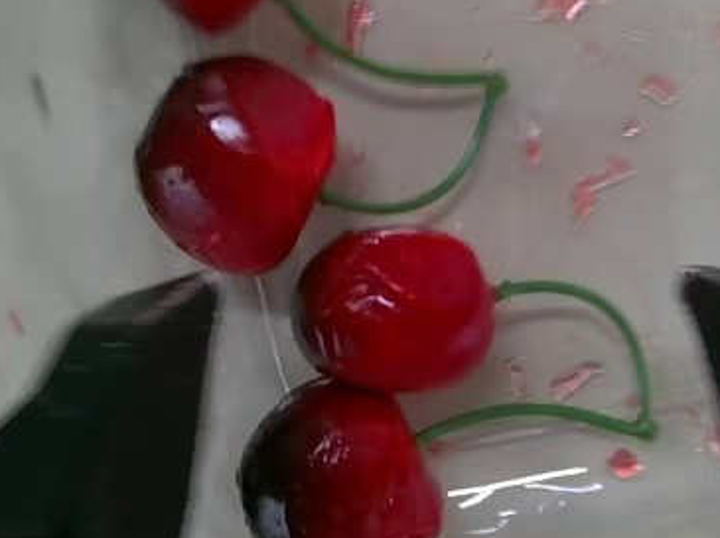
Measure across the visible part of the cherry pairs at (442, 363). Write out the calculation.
Physical size ≈ 6.5 cm
Edge pixels: (241, 466), (588, 290)
Size in the image = √((588 − 241)² + (466 − 290)²) = 389 px
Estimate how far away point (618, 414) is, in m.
0.133
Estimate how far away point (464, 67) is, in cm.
13.4
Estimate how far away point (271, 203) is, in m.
0.117
